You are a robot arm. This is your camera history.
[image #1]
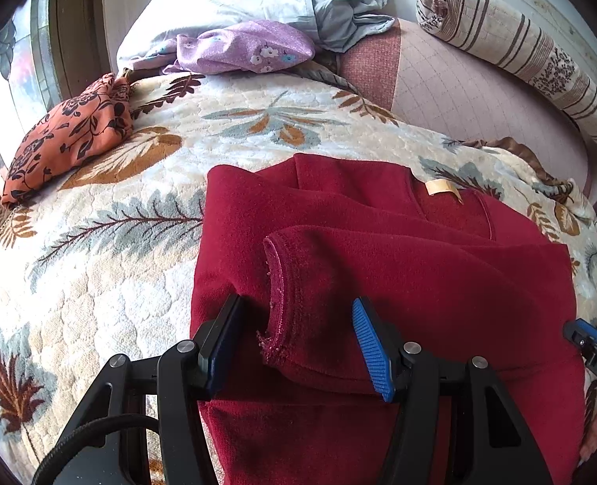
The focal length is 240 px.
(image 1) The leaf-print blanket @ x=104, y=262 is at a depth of 13.7 cm.
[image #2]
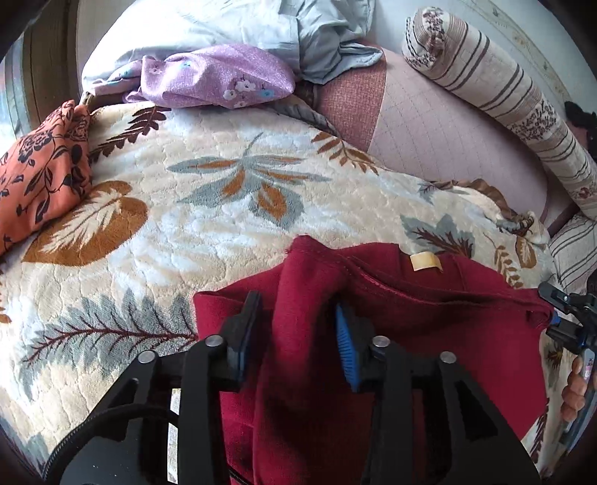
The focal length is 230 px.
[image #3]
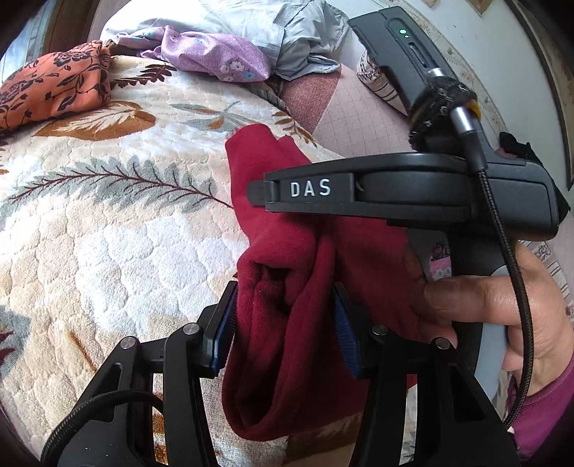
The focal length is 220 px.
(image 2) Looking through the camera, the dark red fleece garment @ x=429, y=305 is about 13.4 cm away.
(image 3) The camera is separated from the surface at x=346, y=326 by 8.2 cm.
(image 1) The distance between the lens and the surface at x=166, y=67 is 31.5 cm.
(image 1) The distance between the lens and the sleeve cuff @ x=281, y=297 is 9.9 cm.
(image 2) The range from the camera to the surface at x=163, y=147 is 23.5 cm.
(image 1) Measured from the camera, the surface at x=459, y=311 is 11.8 cm away.
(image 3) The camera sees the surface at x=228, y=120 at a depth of 30.4 cm.
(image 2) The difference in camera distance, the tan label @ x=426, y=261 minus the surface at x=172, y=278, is 6.1 cm.
